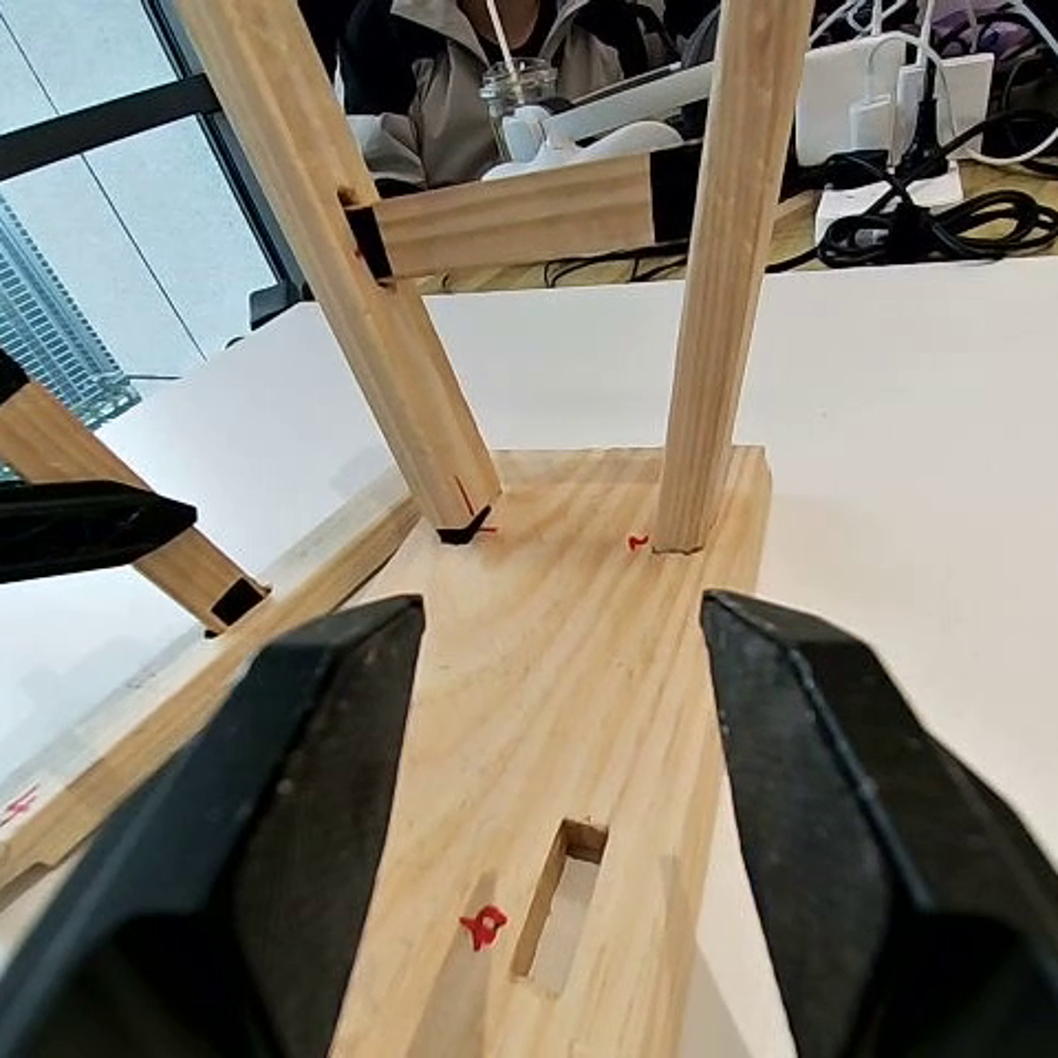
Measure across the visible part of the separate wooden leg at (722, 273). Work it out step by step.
Actual span: about 2.0 cm
Edge pixels: (690, 269), (762, 279)
Span in the image = sqrt((762 - 690)^2 + (279 - 269)^2) = 73 px
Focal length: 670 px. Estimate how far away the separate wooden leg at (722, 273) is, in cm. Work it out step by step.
Distance from the camera = focal length * actual span / span in the image = 670 * 2.0 / 73 = 18.4 cm
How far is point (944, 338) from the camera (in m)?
0.338
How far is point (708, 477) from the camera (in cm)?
21.5
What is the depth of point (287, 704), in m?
0.065
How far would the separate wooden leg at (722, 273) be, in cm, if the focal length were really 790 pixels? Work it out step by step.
Distance from the camera = focal length * actual span / span in the image = 790 * 2.0 / 73 = 21.6 cm
